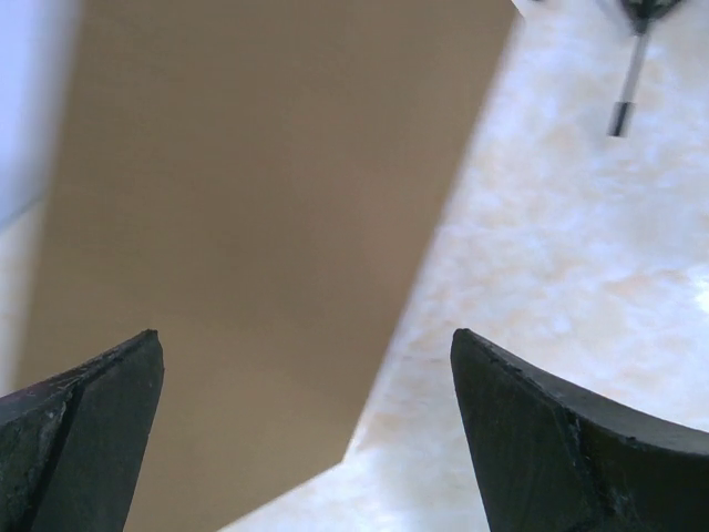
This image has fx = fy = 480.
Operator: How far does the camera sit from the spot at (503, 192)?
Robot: 42.0 cm
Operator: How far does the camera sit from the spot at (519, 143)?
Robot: 41.6 cm
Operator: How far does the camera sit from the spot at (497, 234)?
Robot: 41.9 cm
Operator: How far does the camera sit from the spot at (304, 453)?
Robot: 39.9 cm
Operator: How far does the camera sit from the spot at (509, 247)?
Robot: 41.5 cm
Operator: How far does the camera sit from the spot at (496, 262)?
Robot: 41.8 cm
